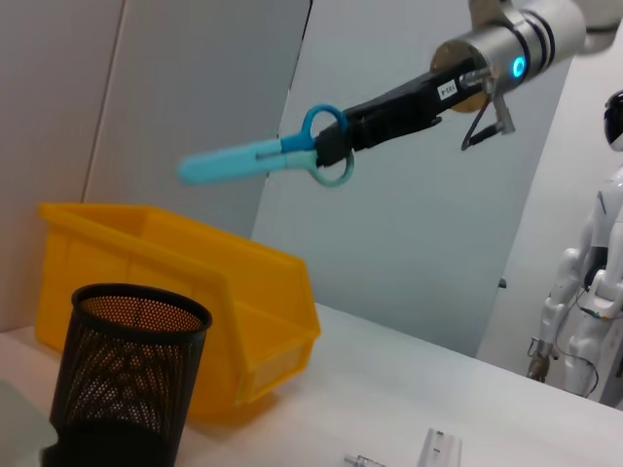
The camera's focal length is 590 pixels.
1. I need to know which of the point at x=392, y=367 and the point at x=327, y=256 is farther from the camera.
the point at x=327, y=256
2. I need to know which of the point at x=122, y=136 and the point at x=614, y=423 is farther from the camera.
the point at x=614, y=423
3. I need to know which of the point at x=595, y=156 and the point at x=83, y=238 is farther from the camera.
the point at x=595, y=156
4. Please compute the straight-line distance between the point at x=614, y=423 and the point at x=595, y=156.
206.2cm
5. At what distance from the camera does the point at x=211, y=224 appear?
80.9cm
